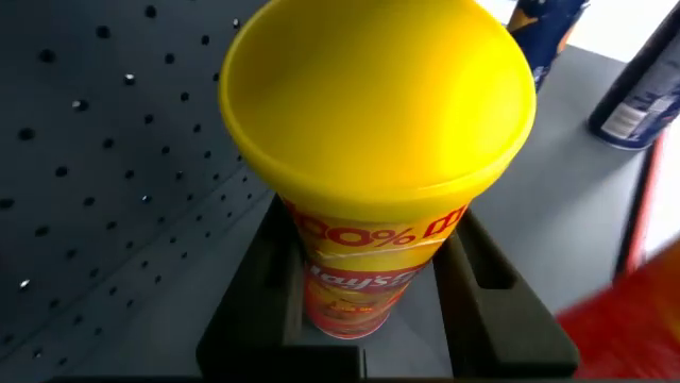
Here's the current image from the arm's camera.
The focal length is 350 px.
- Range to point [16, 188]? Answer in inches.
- 7.1 in
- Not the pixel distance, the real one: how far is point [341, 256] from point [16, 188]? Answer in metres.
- 0.199 m
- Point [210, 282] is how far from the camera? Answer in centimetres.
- 28.3 cm
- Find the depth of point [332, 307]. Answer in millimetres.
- 128 mm
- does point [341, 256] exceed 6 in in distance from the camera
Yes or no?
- No
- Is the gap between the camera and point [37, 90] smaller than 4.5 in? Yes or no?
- No
